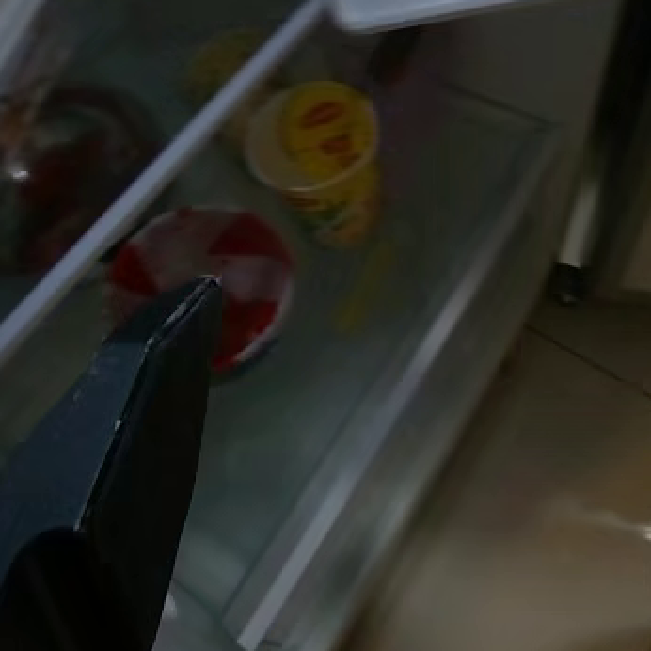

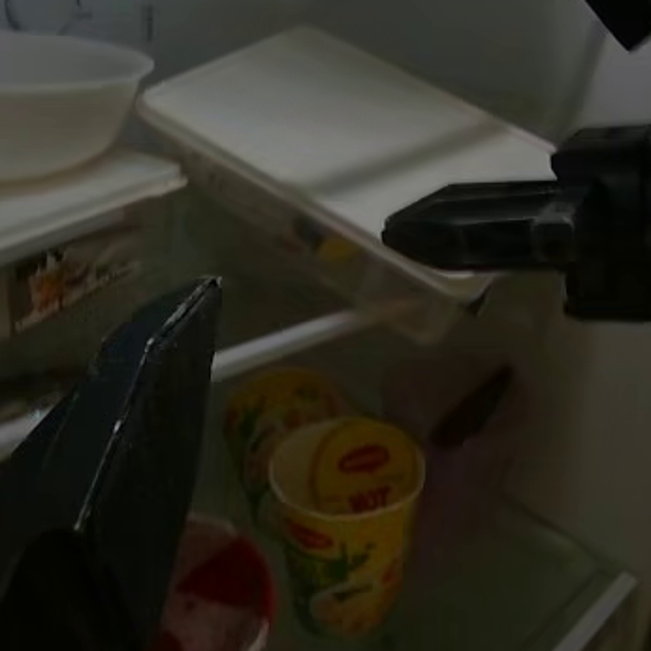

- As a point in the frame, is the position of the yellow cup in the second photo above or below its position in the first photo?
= below
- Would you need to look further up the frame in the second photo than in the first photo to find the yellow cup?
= no
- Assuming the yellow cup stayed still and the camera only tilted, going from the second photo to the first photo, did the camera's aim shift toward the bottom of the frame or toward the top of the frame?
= toward the bottom of the frame
